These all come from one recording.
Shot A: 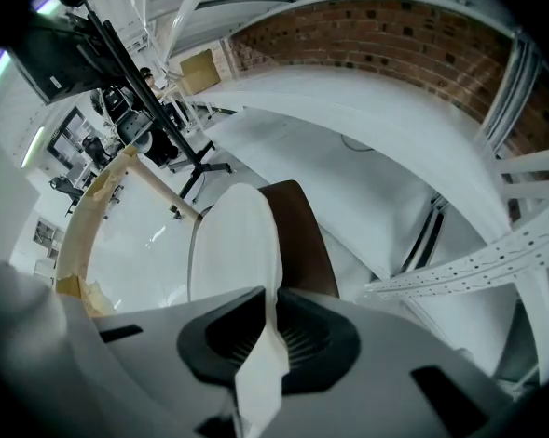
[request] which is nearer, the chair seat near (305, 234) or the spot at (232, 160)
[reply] The chair seat near (305, 234).
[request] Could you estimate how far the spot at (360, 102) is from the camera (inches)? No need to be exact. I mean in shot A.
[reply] 9 inches.
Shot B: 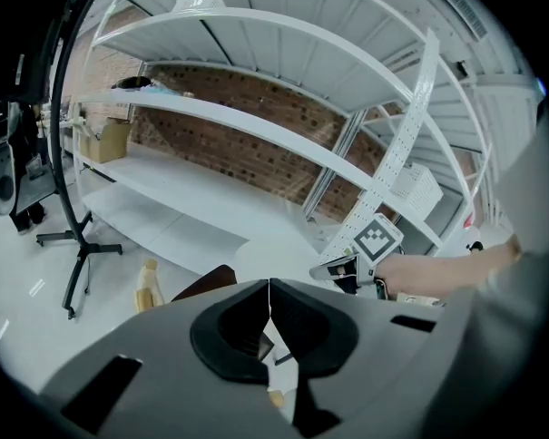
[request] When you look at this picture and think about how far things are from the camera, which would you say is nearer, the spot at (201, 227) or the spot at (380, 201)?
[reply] The spot at (380, 201).
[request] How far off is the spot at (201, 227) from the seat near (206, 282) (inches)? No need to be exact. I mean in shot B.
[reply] 26 inches.
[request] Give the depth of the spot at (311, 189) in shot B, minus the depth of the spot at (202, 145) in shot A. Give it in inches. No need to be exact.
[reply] -14 inches.
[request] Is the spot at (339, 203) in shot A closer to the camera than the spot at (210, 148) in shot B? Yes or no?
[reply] Yes.
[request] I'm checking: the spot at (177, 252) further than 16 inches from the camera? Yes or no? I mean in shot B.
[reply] Yes.
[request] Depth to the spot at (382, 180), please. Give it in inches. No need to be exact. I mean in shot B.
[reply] 18 inches.
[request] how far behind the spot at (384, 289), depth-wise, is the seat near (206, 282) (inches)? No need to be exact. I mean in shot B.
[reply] 12 inches.
